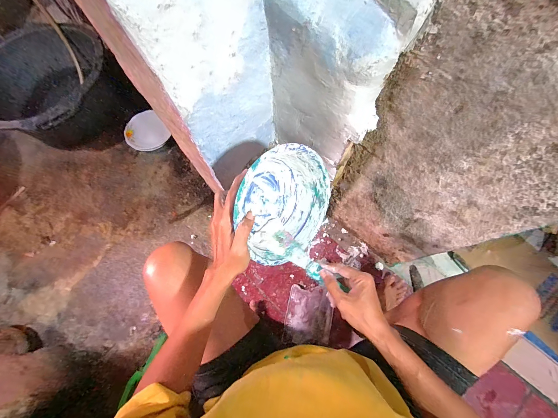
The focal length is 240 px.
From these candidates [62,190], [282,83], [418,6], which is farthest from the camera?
[62,190]

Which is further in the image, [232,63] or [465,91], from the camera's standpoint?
[232,63]

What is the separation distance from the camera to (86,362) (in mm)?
717

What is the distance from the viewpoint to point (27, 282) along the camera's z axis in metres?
0.827

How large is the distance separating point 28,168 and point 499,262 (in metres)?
1.888

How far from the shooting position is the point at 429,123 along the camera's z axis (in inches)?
13.07

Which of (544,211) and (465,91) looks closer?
(465,91)

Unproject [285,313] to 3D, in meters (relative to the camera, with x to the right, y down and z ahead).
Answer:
(0.021, 0.335, 0.764)

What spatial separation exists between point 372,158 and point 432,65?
8.04 inches

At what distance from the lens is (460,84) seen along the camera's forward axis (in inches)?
10.73

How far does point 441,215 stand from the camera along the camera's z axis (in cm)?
44.7

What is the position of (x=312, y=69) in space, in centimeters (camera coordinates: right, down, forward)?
(4.9, -20.2, 34.7)

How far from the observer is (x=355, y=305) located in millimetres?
354

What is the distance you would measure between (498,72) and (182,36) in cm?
32.6

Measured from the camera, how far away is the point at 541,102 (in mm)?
234

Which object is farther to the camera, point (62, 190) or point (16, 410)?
point (62, 190)

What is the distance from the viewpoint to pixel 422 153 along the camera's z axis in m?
0.377

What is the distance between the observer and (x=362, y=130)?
1.235 ft

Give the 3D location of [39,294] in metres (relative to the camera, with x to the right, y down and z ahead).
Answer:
(-0.789, 0.282, 0.789)

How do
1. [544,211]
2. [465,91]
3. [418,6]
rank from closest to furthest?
[418,6], [465,91], [544,211]

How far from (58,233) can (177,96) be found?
951mm
